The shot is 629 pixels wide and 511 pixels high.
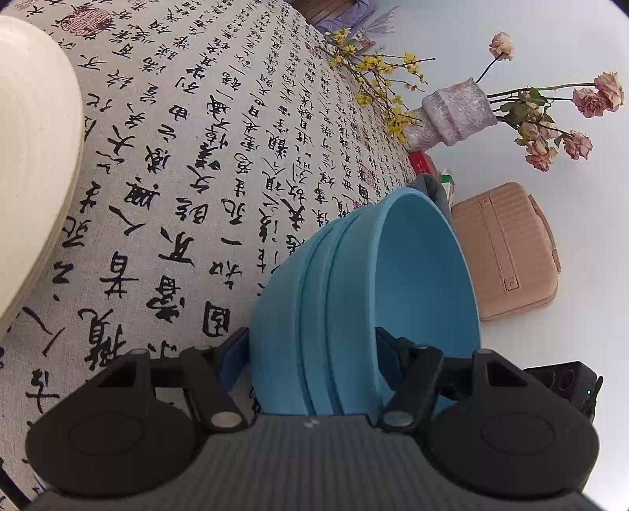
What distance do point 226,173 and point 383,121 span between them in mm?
512

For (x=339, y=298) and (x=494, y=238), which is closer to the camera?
(x=339, y=298)

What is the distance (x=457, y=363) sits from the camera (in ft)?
0.291

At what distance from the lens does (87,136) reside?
0.396 feet

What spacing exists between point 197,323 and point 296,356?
0.236 feet

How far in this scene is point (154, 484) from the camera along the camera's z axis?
35 millimetres

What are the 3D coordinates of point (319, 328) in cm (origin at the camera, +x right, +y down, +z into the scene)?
(0.2, 2.3, 10.2)

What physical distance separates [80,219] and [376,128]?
1.739ft

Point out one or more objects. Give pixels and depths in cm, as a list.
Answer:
- tan case (506, 252): 55.8 cm
- calligraphy-print tablecloth (176, 165): 16.7 cm
- wrapped vase (456, 113): 53.9 cm

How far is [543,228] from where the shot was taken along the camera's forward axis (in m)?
0.541

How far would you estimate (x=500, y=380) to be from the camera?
74mm

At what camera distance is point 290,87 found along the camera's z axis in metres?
0.317

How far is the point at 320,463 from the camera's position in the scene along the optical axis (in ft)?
0.151

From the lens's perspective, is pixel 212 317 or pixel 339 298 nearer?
pixel 339 298

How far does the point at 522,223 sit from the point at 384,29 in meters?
1.944

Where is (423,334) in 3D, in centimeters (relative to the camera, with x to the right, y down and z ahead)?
(8.2, 5.4, 20.3)

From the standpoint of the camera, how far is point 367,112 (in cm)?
52.2

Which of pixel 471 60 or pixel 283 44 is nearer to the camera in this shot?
pixel 283 44
